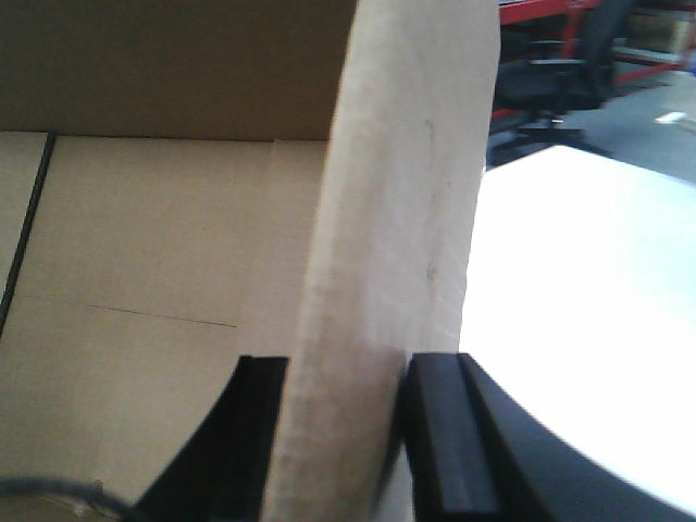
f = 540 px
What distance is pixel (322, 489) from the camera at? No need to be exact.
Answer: 7 centimeters
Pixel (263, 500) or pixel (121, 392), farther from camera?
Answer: Pixel (121, 392)
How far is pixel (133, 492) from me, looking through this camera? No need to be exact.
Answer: 33 centimeters
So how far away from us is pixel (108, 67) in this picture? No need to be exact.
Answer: 30 centimeters
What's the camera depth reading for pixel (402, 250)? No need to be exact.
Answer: 11 centimeters
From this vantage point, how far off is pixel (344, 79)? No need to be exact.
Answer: 8 centimeters
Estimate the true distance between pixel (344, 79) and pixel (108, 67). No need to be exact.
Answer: 26 centimeters
